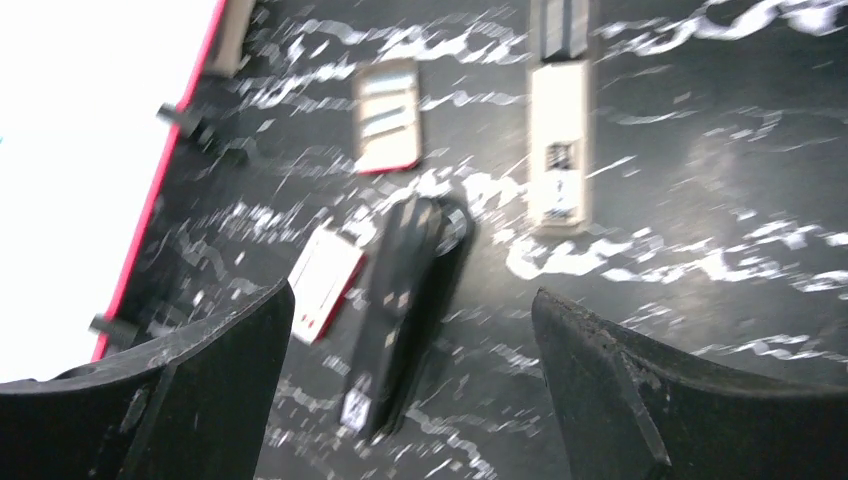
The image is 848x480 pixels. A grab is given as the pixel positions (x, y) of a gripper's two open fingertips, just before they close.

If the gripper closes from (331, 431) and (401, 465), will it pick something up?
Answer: No

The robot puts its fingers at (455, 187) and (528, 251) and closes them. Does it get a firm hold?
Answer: No

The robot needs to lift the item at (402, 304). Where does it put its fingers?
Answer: [[360, 310], [436, 339]]

